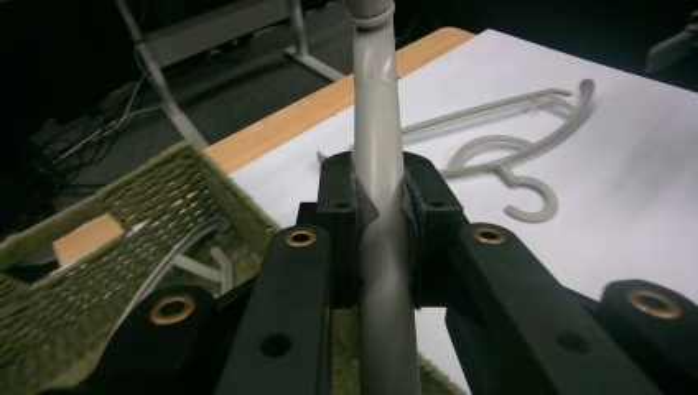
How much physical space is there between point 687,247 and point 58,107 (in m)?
2.199

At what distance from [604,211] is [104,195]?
1.636ft

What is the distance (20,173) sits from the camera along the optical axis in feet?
4.280

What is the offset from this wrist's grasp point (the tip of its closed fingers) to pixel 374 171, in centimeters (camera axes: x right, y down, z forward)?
(-0.2, -1.0, -0.5)

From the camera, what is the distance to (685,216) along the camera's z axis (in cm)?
38.3

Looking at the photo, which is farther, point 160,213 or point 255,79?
point 255,79

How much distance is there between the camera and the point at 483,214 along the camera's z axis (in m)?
0.402

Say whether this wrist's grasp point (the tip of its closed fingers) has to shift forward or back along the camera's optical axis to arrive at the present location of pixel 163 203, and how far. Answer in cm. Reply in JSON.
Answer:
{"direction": "forward", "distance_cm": 22.8}

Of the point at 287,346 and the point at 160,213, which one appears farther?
the point at 160,213

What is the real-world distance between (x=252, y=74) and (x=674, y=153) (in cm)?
192.3

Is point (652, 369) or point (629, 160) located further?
point (629, 160)

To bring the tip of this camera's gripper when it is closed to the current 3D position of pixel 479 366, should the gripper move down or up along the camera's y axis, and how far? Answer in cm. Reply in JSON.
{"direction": "down", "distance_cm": 3.1}

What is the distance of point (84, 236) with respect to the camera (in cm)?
43.9

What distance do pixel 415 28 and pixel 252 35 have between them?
114.3 cm

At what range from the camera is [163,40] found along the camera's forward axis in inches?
61.13

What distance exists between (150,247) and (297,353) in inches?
14.05

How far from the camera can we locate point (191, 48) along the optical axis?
5.440ft

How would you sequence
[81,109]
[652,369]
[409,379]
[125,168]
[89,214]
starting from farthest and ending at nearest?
[81,109]
[125,168]
[89,214]
[409,379]
[652,369]

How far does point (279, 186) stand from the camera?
45.1 cm

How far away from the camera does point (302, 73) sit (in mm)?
1966

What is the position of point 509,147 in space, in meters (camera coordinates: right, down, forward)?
(0.214, -0.067, 0.475)

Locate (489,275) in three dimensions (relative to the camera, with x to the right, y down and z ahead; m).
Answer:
(0.026, 0.014, 0.066)

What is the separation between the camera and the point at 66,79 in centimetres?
160.7

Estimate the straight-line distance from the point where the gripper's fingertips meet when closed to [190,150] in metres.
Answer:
0.275

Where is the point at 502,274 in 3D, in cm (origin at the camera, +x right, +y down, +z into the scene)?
(2.9, 1.4, 6.6)

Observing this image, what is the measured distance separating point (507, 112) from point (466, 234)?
50.9cm

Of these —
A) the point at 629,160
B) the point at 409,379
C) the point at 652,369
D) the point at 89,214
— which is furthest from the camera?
the point at 629,160
